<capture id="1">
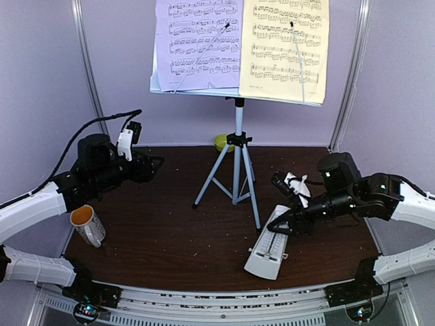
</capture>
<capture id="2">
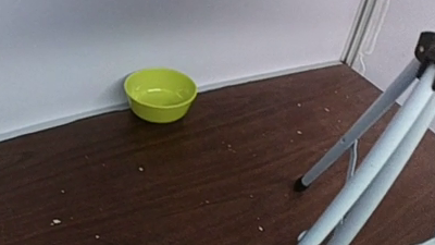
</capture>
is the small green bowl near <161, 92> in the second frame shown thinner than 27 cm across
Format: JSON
{"result": true}
